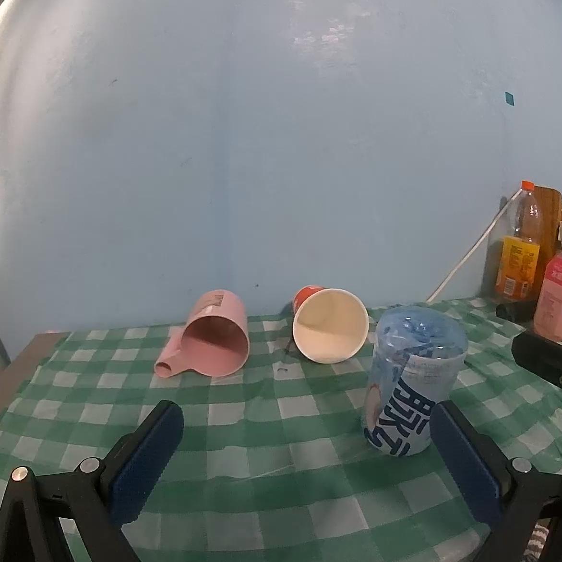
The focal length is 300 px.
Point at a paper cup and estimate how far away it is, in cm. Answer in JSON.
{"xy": [329, 326], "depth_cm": 39.5}
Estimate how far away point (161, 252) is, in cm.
38.8
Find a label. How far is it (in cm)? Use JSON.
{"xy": [519, 255], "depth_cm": 46.3}
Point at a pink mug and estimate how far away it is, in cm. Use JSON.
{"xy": [212, 343], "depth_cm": 36.3}
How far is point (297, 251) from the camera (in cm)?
44.1
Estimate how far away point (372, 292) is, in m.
0.502
